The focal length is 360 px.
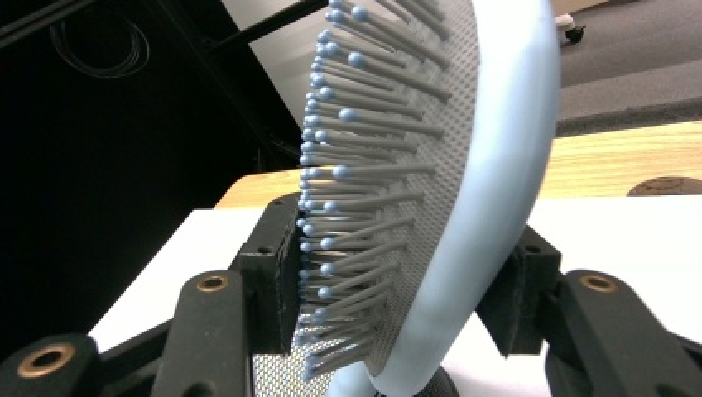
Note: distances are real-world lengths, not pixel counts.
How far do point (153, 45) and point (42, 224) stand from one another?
69.2 centimetres

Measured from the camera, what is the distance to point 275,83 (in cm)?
164.0

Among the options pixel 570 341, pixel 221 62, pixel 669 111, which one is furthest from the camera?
pixel 221 62

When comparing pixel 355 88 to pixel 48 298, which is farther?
pixel 48 298

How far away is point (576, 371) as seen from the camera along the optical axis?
64 mm

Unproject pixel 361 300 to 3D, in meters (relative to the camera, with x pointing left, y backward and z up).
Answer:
(-0.003, -0.084, -0.024)

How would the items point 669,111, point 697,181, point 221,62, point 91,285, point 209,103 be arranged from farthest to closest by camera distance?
point 209,103 > point 221,62 > point 91,285 > point 669,111 > point 697,181

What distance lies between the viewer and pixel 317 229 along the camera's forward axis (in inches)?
3.25

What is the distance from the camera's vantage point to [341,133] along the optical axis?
0.260 ft

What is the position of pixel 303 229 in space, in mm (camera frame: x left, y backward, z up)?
(11, -83, -7)

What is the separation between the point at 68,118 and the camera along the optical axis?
3.649ft

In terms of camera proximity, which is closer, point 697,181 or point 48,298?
point 697,181

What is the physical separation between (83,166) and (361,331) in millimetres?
1365

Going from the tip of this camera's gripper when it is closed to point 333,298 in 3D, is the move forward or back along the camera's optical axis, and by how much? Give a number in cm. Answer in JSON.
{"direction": "back", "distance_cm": 2.7}

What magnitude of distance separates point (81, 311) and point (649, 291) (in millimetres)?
1419

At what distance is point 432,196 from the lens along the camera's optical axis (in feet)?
0.226

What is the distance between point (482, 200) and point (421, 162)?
0.55 inches

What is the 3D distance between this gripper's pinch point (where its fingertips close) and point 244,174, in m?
1.549

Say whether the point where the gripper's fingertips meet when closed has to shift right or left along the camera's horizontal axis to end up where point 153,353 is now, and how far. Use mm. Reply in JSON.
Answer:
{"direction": "left", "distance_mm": 45}

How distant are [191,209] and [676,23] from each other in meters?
1.898

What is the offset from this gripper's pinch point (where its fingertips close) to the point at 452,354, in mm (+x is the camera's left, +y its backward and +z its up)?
(-53, -104, -88)

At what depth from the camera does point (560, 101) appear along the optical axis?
1264mm

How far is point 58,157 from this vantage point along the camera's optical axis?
1.093 meters

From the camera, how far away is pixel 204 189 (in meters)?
1.456

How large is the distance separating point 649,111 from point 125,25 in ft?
5.559

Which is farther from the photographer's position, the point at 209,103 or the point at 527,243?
the point at 209,103

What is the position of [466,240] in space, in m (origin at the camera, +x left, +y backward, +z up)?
(-0.021, -0.066, -0.008)
